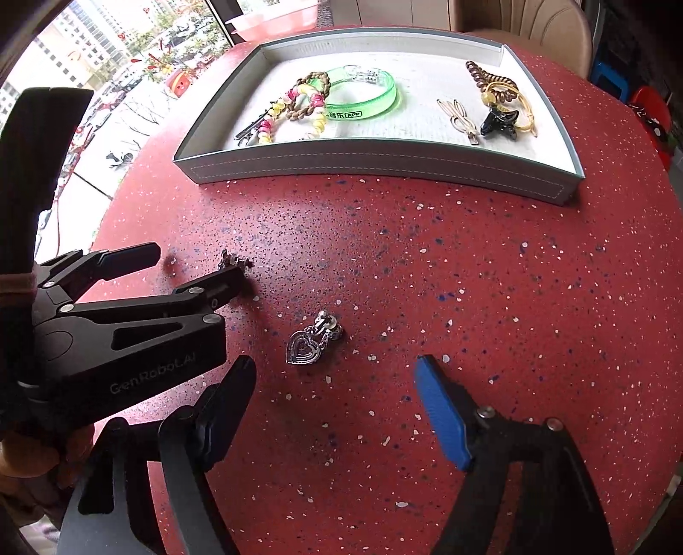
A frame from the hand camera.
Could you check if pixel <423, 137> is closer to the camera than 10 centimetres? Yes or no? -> No
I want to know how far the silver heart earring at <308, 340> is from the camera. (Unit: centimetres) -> Approximately 13.3 centimetres
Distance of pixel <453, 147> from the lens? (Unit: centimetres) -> Approximately 11.4 centimetres
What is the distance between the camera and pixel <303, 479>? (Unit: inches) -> Approximately 4.7 inches
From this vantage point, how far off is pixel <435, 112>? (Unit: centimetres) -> Approximately 16.0 centimetres
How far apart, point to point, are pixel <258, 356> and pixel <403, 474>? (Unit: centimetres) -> Approximately 10.4 centimetres
